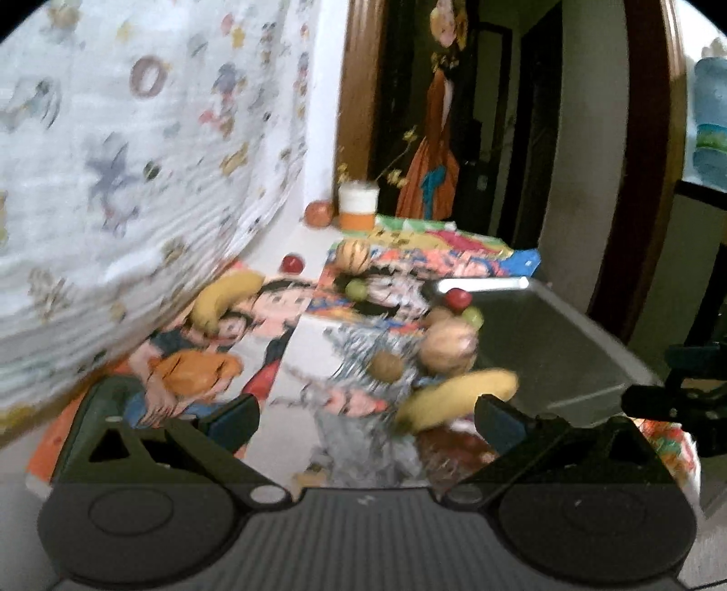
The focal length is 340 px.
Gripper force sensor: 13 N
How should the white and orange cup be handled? It should be gripped gently around its sides and kept upright.
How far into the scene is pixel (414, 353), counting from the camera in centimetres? 31.3 centimetres
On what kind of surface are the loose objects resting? A surface covered with colourful cartoon prints
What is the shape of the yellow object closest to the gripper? Elongated and slightly curved
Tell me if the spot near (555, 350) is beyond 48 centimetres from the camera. no
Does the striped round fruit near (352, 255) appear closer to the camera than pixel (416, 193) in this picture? yes
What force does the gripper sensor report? The gripper force sensor reports 13 N.
